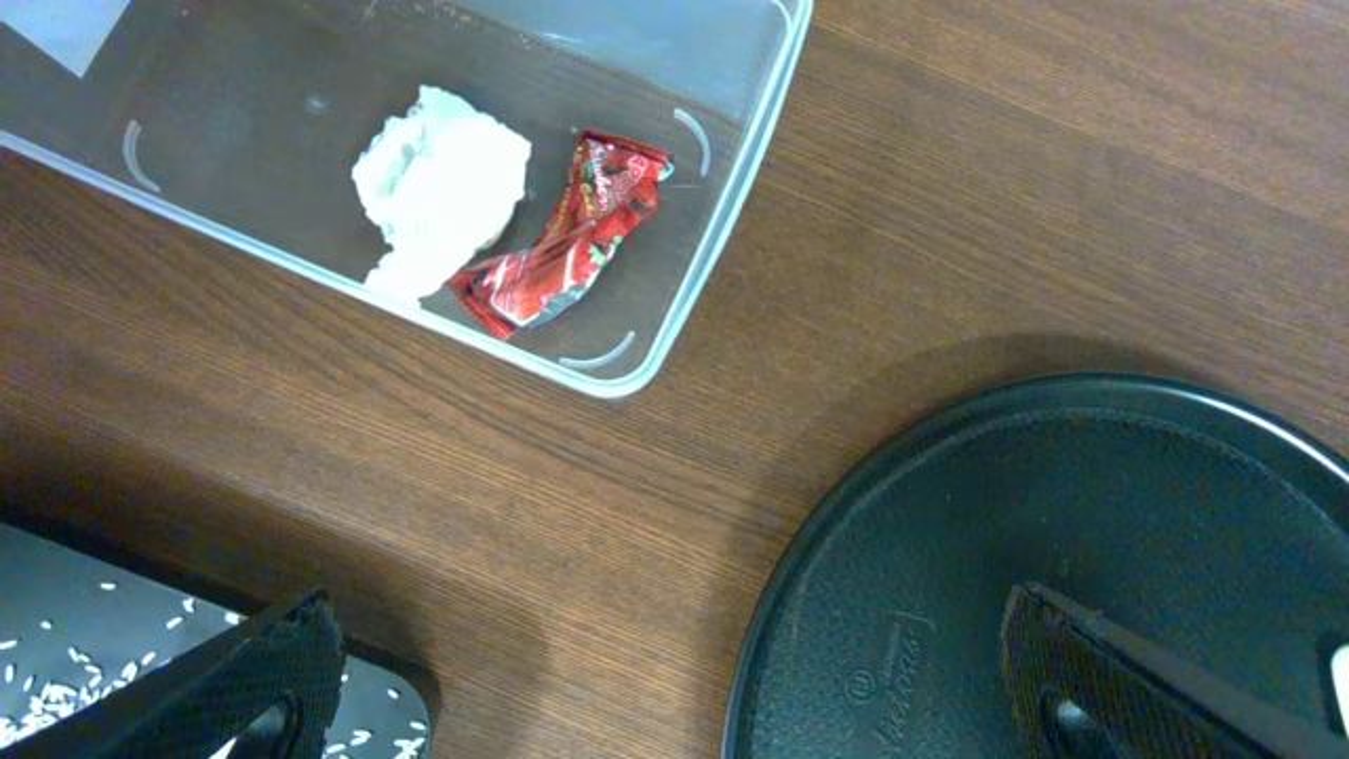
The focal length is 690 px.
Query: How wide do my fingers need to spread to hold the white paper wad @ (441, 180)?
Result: 0.097 meters or so.
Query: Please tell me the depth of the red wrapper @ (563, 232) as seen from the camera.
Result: The depth is 0.306 meters.
